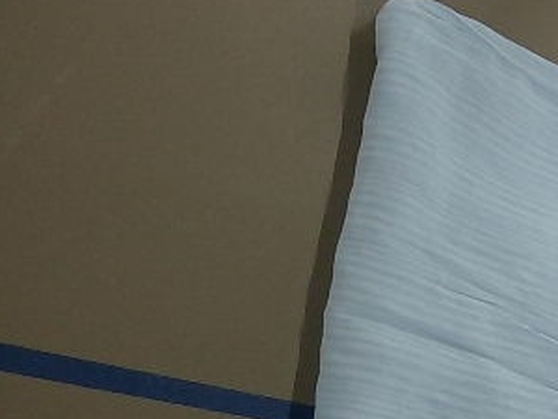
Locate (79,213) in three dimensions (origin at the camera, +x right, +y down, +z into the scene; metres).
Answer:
(-0.079, 0.001, 0.361)

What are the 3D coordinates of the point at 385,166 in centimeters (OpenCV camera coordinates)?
(5.3, -2.1, 42.5)

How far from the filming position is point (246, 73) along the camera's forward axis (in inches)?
15.94

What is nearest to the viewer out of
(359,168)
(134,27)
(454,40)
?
(134,27)

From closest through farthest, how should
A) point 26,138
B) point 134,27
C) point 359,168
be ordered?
point 26,138, point 134,27, point 359,168

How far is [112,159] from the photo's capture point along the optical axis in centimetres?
37.1

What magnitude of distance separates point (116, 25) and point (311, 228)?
0.408 feet

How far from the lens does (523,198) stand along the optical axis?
0.460m

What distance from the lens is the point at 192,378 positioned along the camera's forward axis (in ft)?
1.210

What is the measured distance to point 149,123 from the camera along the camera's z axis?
380 millimetres

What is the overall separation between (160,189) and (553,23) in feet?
0.864

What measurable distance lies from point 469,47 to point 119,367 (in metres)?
0.249

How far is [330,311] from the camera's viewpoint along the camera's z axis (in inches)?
15.49

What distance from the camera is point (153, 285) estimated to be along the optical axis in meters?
0.369

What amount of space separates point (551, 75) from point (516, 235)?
0.104m

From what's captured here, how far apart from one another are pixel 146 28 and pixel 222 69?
0.123 feet

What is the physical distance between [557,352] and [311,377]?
0.142 metres

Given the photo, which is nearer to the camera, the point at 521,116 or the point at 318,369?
the point at 318,369

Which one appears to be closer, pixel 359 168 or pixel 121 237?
pixel 121 237

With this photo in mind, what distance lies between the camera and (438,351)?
41.3cm

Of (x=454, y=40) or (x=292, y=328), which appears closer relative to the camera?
(x=292, y=328)

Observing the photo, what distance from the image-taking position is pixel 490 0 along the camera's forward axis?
18.85 inches

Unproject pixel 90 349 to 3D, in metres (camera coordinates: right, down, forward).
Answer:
(-0.073, 0.054, 0.354)
